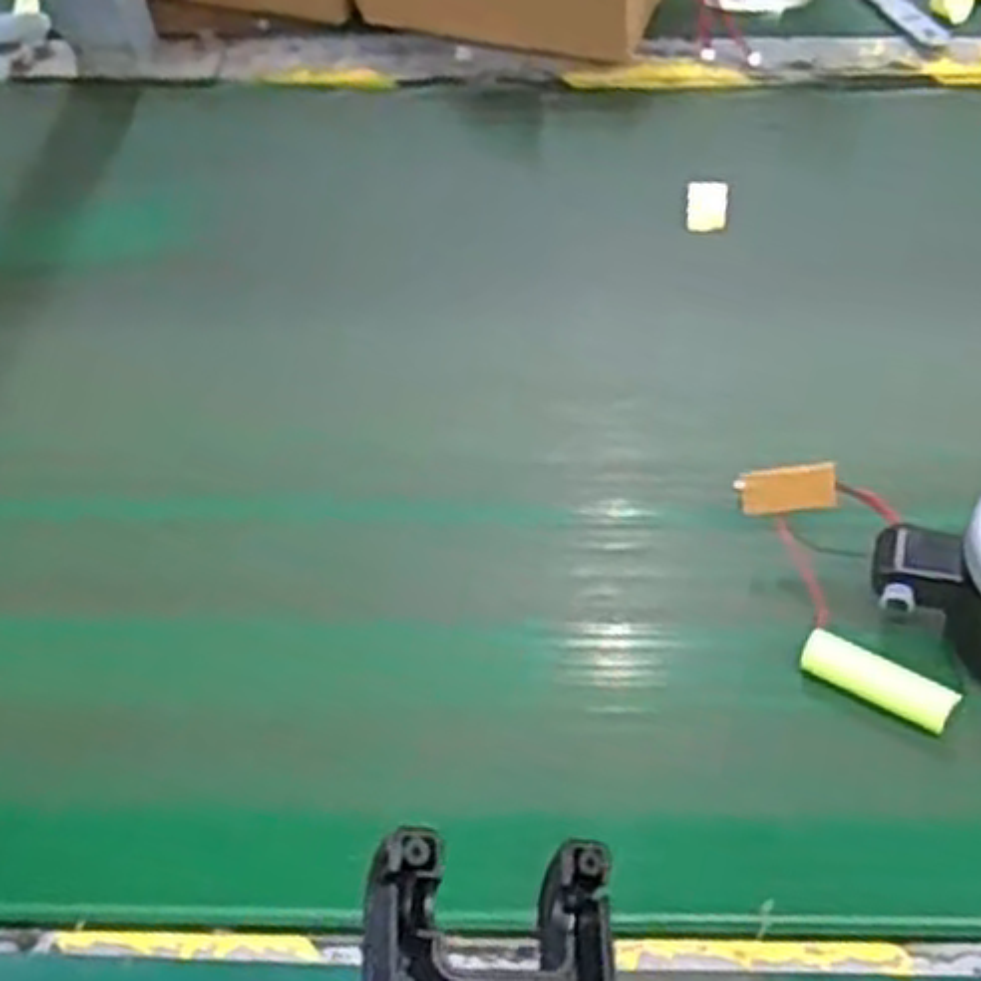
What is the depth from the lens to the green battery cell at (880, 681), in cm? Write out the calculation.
Edges: (803, 645), (951, 716)
Actual size parallel to the image plane ~ 5.2 cm
Apparent size = sqrt((951 - 803)**2 + (716 - 645)**2) = 164 px
Focal length ~ 1410 px
Depth = focal length * actual size / apparent size = 1410 * 5.2 / 164 = 44.7 cm
